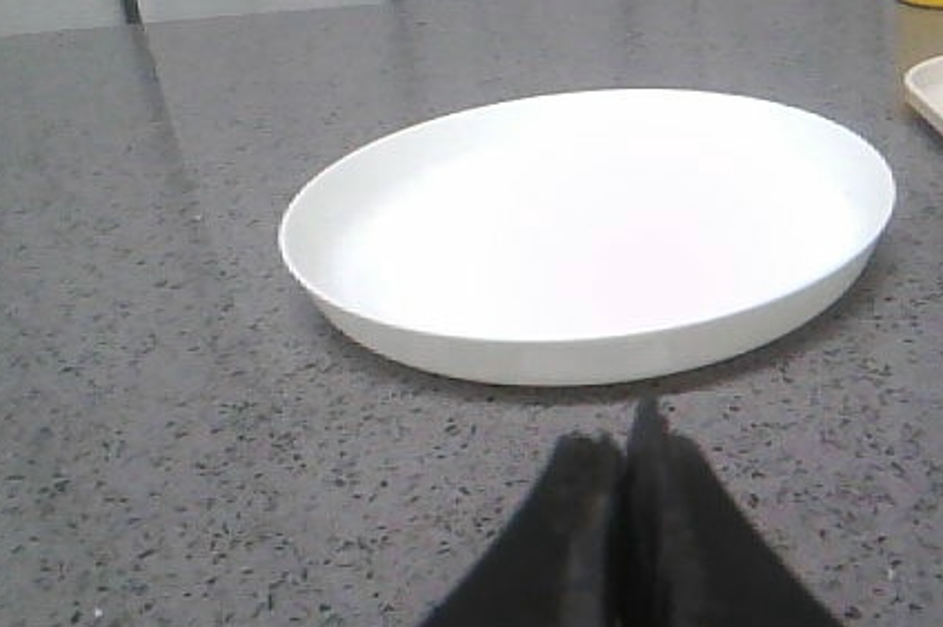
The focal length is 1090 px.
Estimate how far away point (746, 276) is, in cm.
31.6
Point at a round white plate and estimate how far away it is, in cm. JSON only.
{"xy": [583, 227], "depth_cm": 35.9}
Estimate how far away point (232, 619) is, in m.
0.209
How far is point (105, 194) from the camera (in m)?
0.417
